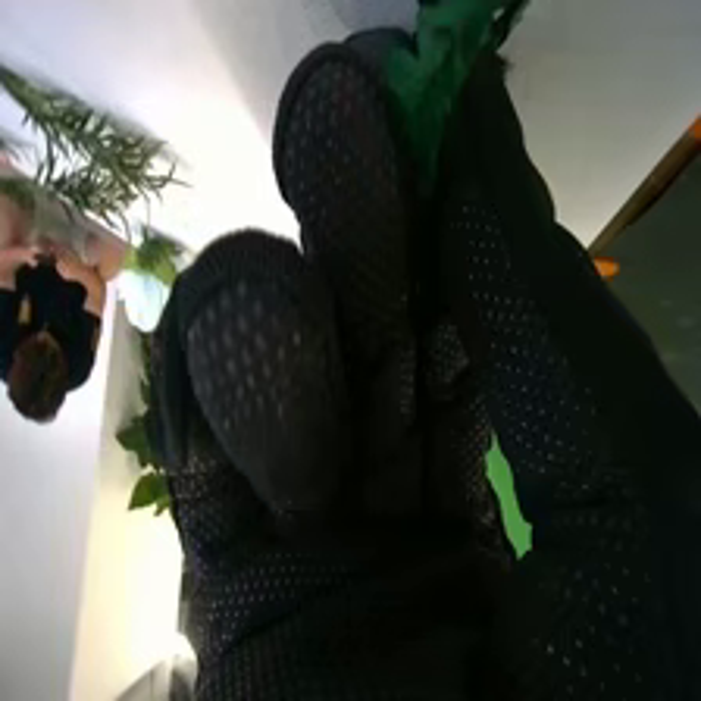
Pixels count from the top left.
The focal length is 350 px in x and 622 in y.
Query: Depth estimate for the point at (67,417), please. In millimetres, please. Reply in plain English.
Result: Somewhere near 2867 mm.
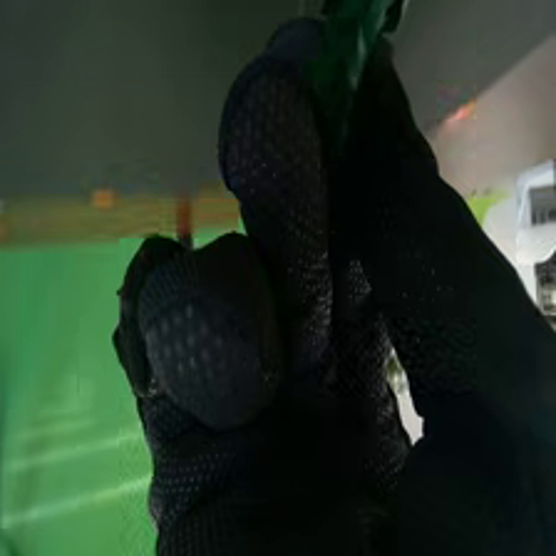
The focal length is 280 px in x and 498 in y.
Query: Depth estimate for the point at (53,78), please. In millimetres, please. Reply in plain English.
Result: Somewhere near 164 mm.
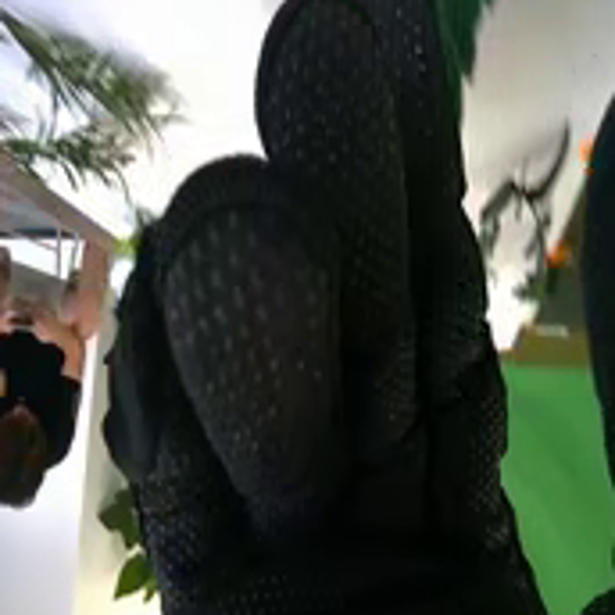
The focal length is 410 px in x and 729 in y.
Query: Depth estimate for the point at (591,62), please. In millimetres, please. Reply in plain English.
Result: Somewhere near 135 mm.
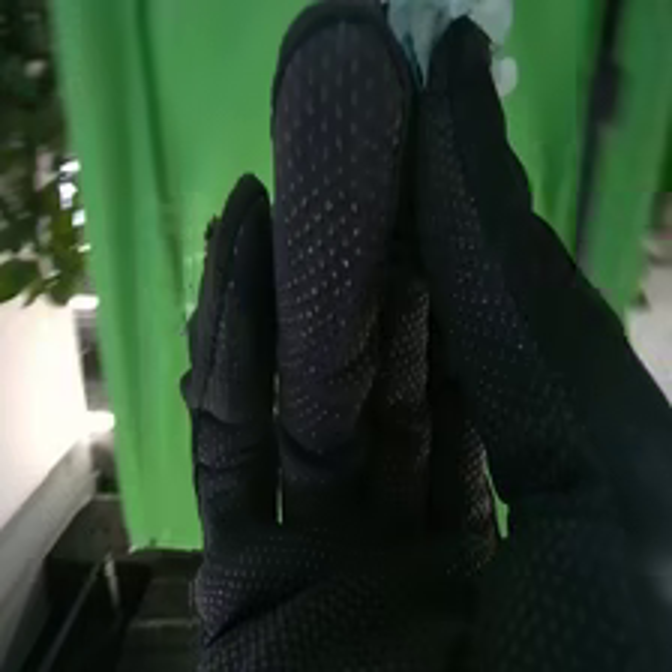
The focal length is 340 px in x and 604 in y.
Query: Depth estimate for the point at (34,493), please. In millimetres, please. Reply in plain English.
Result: Somewhere near 2825 mm.
